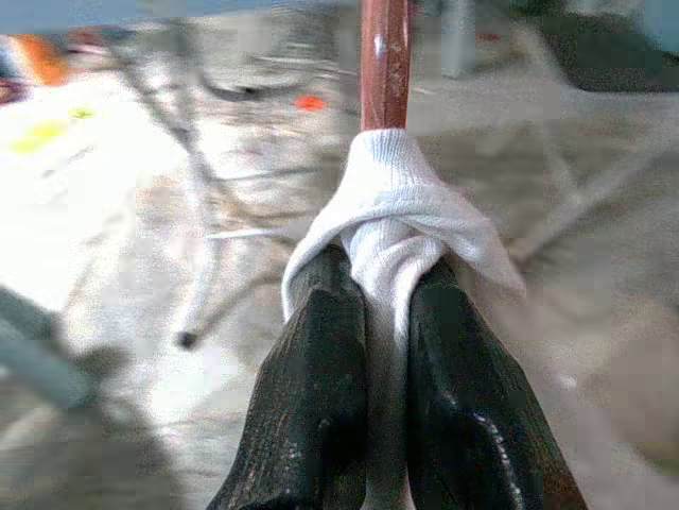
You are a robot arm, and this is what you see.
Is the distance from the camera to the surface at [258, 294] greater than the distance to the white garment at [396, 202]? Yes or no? Yes.
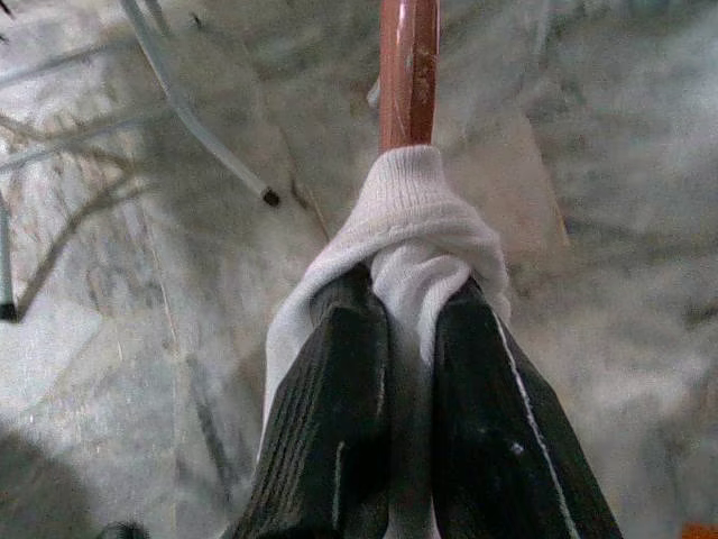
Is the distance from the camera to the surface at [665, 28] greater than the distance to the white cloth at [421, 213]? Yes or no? Yes.
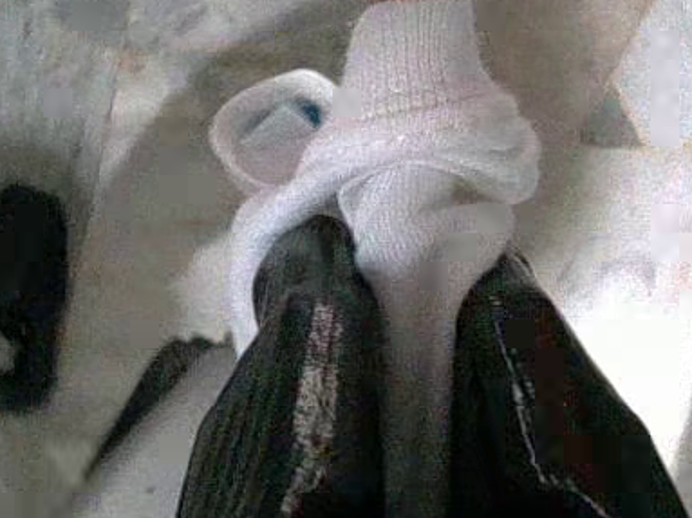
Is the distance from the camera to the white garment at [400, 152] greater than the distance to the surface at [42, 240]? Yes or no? No.
